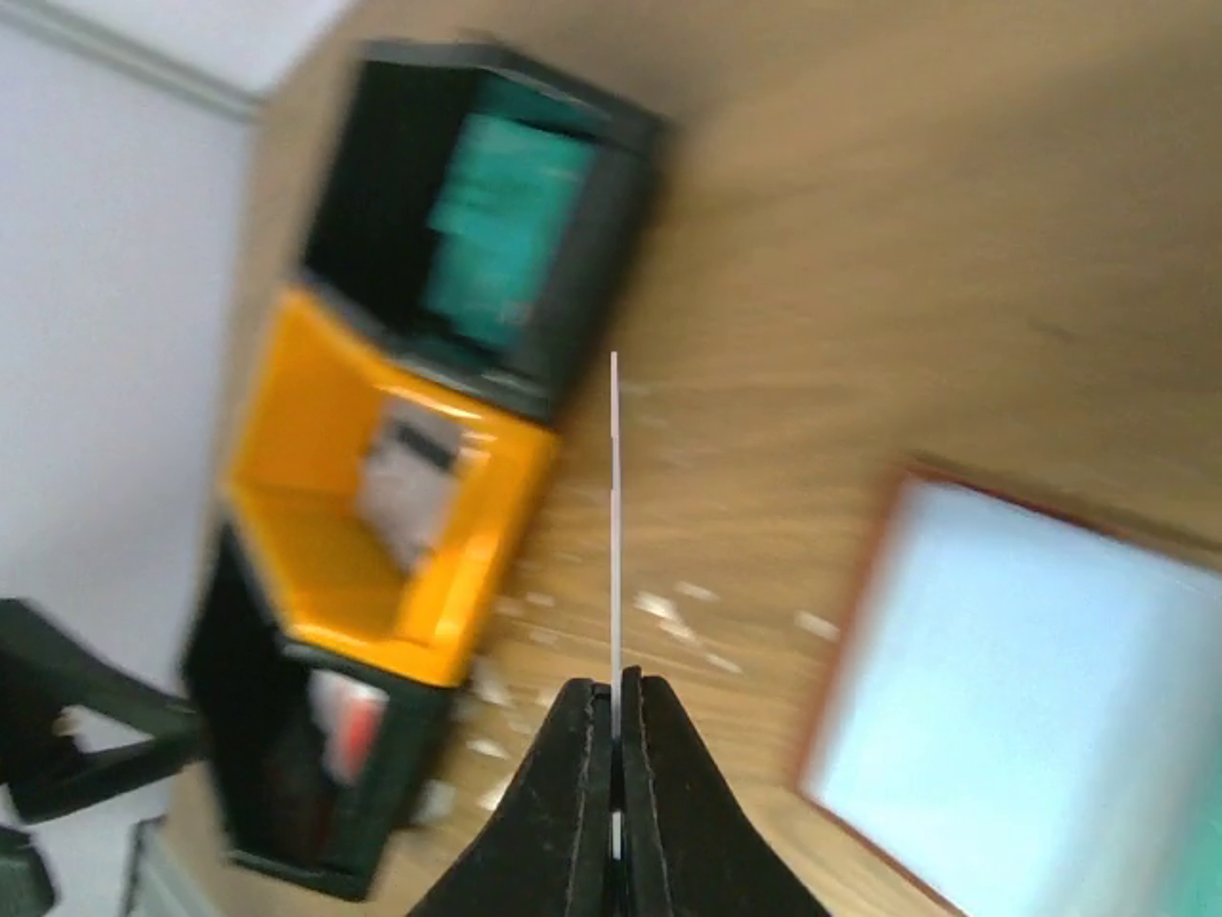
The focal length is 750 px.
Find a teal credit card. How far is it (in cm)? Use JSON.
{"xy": [516, 176], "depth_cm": 32.9}
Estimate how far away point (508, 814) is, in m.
0.061
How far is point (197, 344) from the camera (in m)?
0.730
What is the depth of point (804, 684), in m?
0.230
